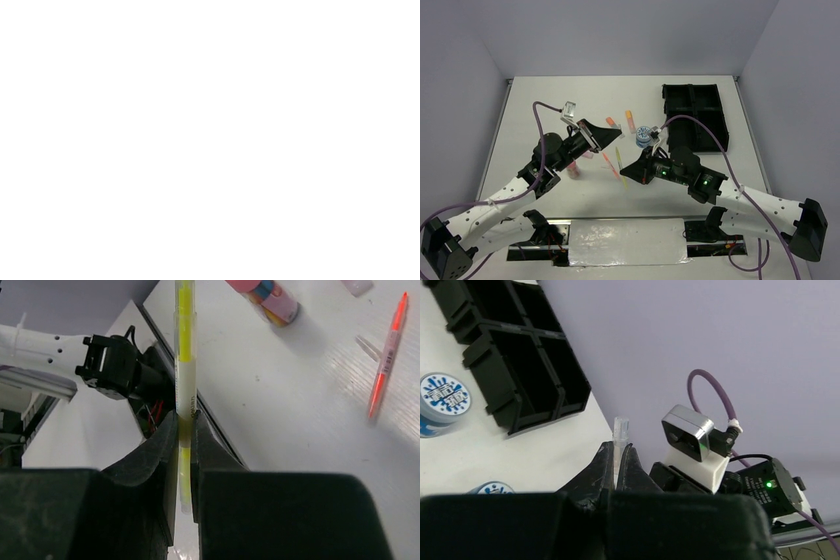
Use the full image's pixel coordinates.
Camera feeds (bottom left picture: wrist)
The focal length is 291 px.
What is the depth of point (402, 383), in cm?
28.0
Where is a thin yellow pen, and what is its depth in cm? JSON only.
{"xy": [185, 354], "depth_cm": 12.2}
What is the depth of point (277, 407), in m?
0.364
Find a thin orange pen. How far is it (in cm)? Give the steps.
Location: (386, 354)
Edge pixels: (369, 420), (406, 293)
Span in pixels = sqrt((406 - 369)^2 + (420 - 293)^2) = 132 px
True span: about 14.0 cm
Depth = focal length * true span / span in pixels = 291 * 14.0 / 132 = 30.9 cm
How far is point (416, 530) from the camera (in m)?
0.239
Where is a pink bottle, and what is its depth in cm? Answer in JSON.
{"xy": [257, 285], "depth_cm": 32.6}
